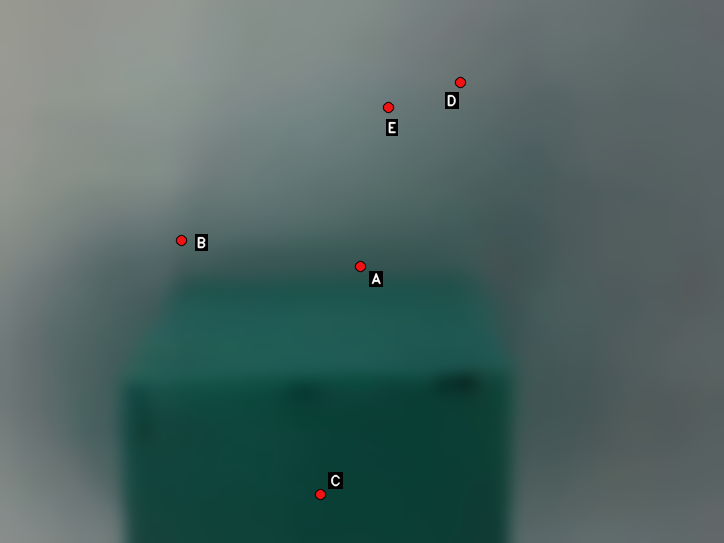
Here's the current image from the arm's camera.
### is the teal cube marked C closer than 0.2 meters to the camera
yep

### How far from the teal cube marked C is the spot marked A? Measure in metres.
0.041

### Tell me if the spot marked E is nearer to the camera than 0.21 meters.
yep

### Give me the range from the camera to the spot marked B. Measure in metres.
0.145

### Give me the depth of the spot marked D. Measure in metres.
0.143

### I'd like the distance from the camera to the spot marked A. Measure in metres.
0.147

